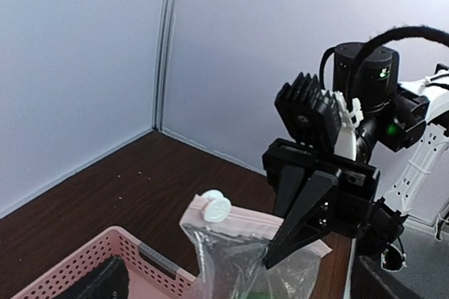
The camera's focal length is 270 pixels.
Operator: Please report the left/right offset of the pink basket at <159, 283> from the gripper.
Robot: 13.6 centimeters to the left
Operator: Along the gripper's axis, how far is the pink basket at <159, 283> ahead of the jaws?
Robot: approximately 20.1 centimeters
